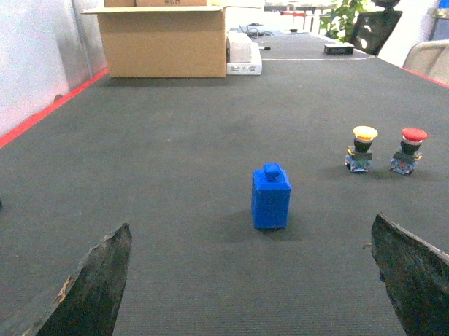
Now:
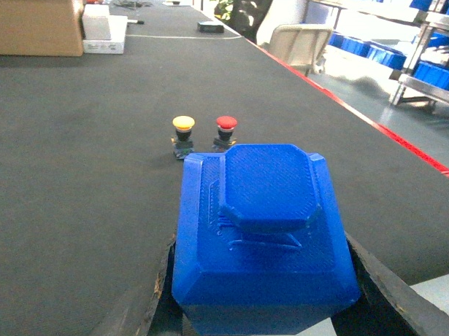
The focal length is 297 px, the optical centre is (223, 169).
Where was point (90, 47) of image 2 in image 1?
[233, 69]
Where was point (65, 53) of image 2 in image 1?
[213, 74]
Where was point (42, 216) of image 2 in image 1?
[235, 212]
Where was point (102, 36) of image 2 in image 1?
[243, 59]
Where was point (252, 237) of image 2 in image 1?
moved
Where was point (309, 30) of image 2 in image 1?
out of view
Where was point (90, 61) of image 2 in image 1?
[234, 81]
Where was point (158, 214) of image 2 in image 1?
[350, 224]
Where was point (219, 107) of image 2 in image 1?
[376, 123]
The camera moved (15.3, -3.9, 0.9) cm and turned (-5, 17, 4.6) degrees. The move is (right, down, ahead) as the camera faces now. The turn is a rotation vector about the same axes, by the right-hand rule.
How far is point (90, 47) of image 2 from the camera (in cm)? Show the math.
Match in image 1: (233, 69)
Lens distortion: small
With the camera's turn undone = (233, 69) rotated by (5, -17, -4.6) degrees = (132, 38)
Parallax in x = 132 − 90 = 42 px
Pixels from centre = 132 − 223 = -91 px
Depth = (focal length × move right − pixels from centre × move ahead) / parallax = (297 × 15.3 − (-91) × 0.9) / 42 = (4544.1 − (-81.9)) / 42 = 4626 / 42 = 110.1 cm
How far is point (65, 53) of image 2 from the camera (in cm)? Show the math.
Match in image 1: (213, 74)
Lens distortion: small
With the camera's turn undone = (213, 74) rotated by (5, -17, -4.6) degrees = (110, 42)
Parallax in x = 110 − 65 = 45 px
Pixels from centre = 110 − 223 = -113 px
Depth = (focal length × move right − pixels from centre × move ahead) / parallax = (297 × 15.3 − (-113) × 0.9) / 45 = (4544.1 − (-101.7)) / 45 = 4645.8 / 45 = 103.2 cm
